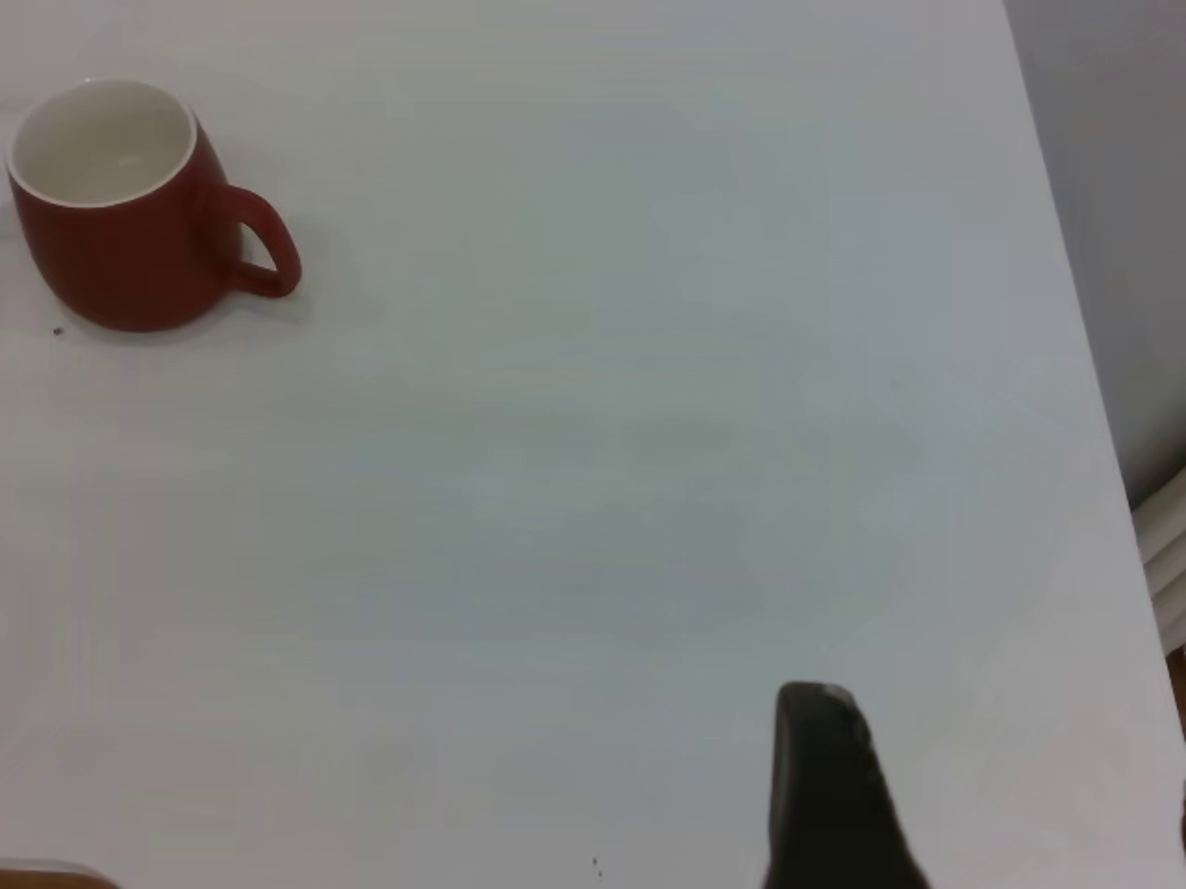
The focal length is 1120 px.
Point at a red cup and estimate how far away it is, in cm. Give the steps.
Pixel: (123, 223)
Opposite edges: (110, 80), (185, 322)
Apparent size = sqrt((185 - 110)^2 + (322 - 80)^2) = 253 px
Actual size: about 11.1 cm
Depth = focal length * actual size / apparent size = 1120 * 11.1 / 253 = 49.1 cm
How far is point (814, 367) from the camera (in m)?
0.565
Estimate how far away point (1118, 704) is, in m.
0.486
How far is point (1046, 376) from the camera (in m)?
0.571
